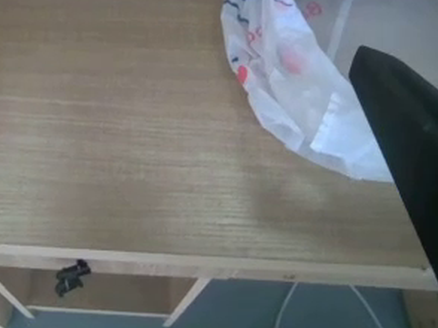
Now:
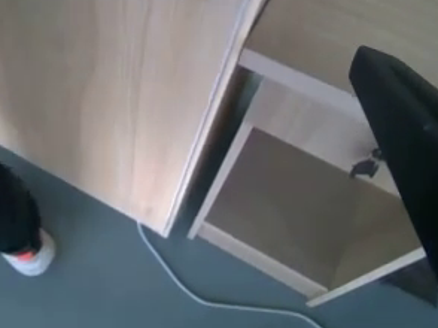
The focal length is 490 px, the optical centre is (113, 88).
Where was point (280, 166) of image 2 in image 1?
hidden
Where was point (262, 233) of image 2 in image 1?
[85, 281]
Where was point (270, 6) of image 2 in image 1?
out of view
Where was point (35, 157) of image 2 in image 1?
out of view
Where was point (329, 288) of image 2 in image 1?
[163, 307]
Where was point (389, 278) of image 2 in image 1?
hidden
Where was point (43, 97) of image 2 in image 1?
out of view
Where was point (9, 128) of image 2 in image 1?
out of view
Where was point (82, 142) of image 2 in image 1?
out of view
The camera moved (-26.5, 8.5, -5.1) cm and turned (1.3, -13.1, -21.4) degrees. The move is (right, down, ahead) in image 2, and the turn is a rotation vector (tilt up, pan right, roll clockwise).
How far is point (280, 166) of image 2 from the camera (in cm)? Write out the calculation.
Match in image 1: hidden, so can't triangulate
Depth by eye ≈ 100.5 cm
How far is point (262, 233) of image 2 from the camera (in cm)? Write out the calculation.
Match in image 1: (85, 281)
Lens distortion: small
Without the rotation = (85, 281) rotated by (-1.3, 13.1, 21.4) degrees = (124, 290)
Shift in x = 124 − 262 = -138 px
Pixels from centre = 124 − 113 = 11 px
Depth = (focal length × move right − pixels from centre × move ahead) ÷ shift = (490 × (-26.5) − 11 × (-5.1)) ÷ (-138) = (-12985 − (-56.1)) ÷ (-138) = -12928.9 ÷ (-138) = 93.7 cm
